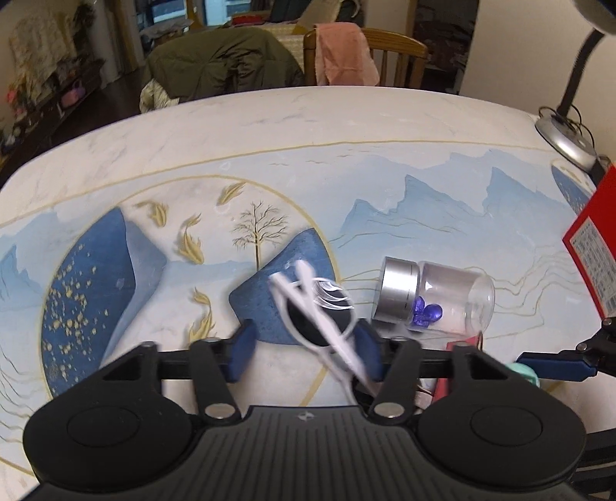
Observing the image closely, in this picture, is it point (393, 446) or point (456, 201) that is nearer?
point (393, 446)

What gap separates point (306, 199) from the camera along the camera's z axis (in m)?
0.238

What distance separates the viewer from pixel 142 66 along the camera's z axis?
3.201m

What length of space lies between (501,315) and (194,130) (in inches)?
14.72

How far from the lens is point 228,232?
8.49 inches

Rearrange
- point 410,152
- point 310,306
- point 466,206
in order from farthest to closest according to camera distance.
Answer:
1. point 410,152
2. point 466,206
3. point 310,306

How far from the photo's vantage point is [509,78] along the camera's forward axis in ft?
2.048

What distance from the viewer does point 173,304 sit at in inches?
7.00

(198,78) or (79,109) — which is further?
(79,109)

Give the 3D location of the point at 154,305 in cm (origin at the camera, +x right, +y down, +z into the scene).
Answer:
(-10.3, 3.3, 17.7)

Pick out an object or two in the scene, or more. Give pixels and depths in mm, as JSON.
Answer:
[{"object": "sunglasses", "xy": [320, 308], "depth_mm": 154}]

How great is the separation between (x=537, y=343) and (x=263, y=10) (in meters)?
4.678

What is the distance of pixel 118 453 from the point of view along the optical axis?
39mm

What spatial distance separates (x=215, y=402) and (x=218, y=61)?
3.601 ft

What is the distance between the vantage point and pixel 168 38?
207.2 cm

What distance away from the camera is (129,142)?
1.029ft

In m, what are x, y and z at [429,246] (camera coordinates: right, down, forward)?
(0.097, -0.008, 0.209)

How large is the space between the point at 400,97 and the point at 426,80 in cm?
296.6
